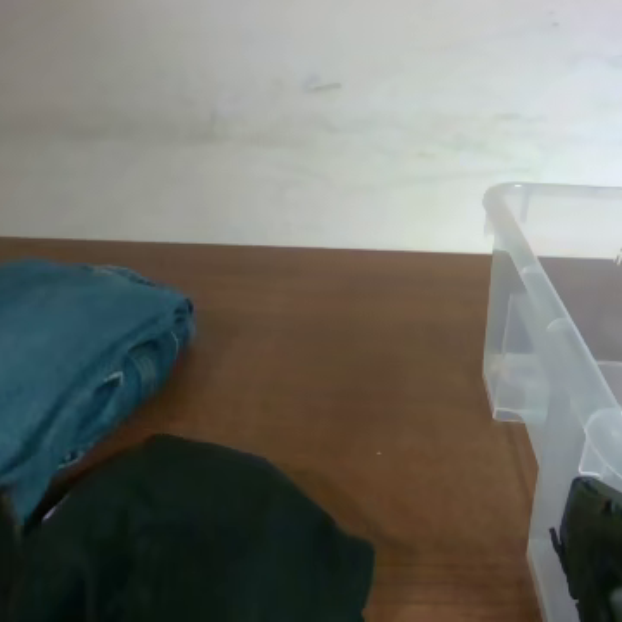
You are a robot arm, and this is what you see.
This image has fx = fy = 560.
fingertip-to-black garment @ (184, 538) displacement ... 5cm to the left, 13cm down, 11cm forward.
